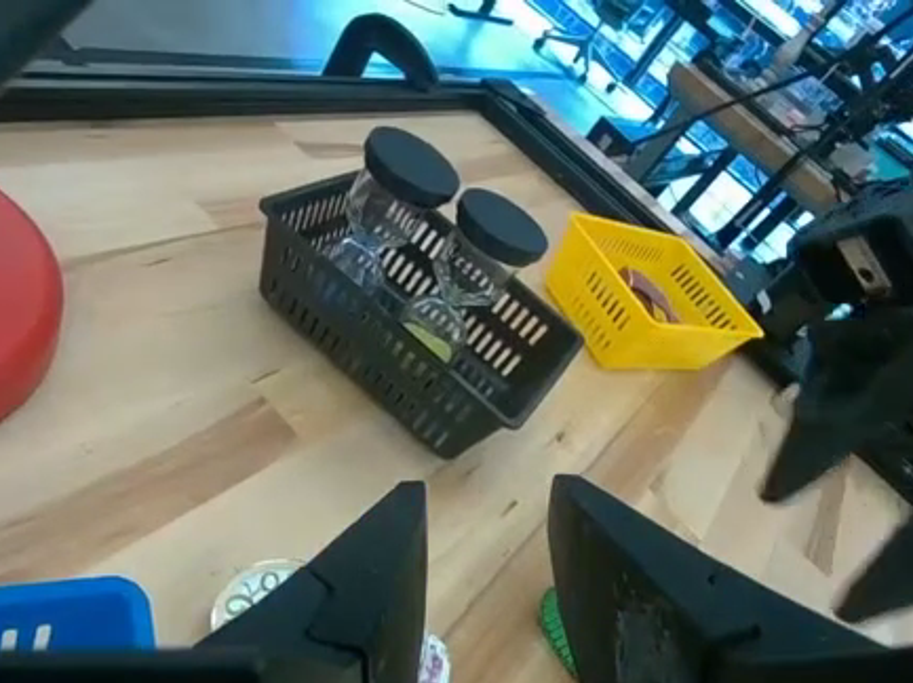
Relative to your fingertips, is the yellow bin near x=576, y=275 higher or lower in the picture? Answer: Higher.
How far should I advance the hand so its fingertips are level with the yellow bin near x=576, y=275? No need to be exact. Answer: About 39 cm.
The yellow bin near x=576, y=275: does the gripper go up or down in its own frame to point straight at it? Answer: Down.
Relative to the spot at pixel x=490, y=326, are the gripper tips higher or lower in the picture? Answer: Lower.
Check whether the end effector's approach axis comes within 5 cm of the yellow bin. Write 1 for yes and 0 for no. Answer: 0
